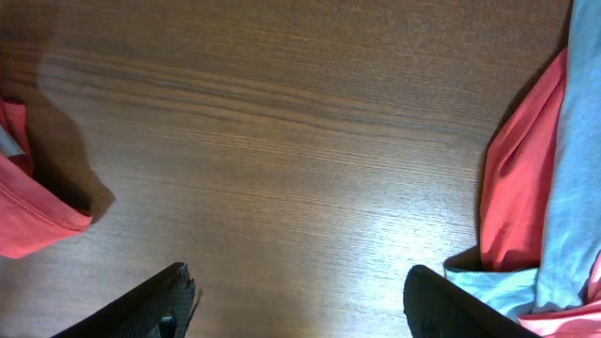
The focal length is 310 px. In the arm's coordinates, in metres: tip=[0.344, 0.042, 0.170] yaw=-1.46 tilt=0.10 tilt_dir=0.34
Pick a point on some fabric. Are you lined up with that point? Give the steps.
Fabric: at (40, 221)
Spot straight below the gripper: (303, 141)
Error right in the picture ≈ -0.233 m
Error up in the picture ≈ -0.069 m
Picture right, in the arm's axes = (cos(yaw), sin(yaw)) = (cos(-1.46), sin(-1.46)) = (0.111, -0.994)
Picture up, in the arm's axes = (-sin(yaw), cos(yaw)) = (0.994, 0.111)
Move = error right × picture right + error up × picture up = -0.233 × (0.111, -0.994) + (-0.069) × (0.994, 0.111) = (-0.094, 0.224) m
Target = tip + move = (0.344, 0.042) + (-0.094, 0.224) = (0.250, 0.266) m
Distance to move = √((-0.094)² + 0.224²) = 0.243 m
Lined up (within 0.02 m)? 0.243 ≥ 0.02, so no
